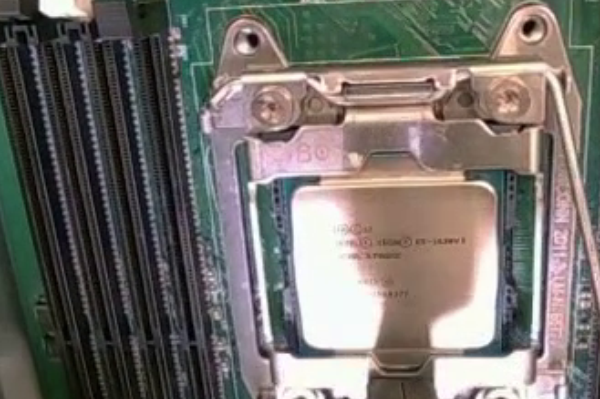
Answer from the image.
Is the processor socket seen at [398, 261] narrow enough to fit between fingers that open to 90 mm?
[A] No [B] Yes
B
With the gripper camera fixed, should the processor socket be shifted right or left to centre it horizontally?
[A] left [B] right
A
